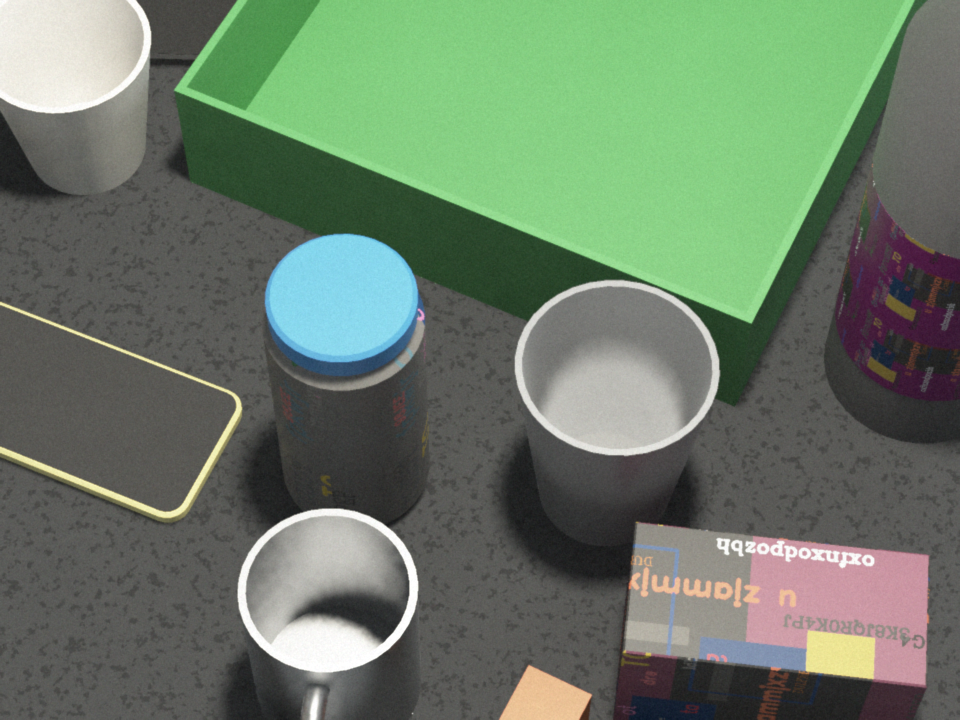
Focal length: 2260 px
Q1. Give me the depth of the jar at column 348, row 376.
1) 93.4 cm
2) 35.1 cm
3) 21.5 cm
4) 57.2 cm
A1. 1) 93.4 cm

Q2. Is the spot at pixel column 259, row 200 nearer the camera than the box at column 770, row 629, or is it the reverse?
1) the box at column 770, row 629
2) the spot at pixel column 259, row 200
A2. 1) the box at column 770, row 629

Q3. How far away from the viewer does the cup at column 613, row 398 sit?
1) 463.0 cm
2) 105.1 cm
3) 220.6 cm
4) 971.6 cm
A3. 2) 105.1 cm

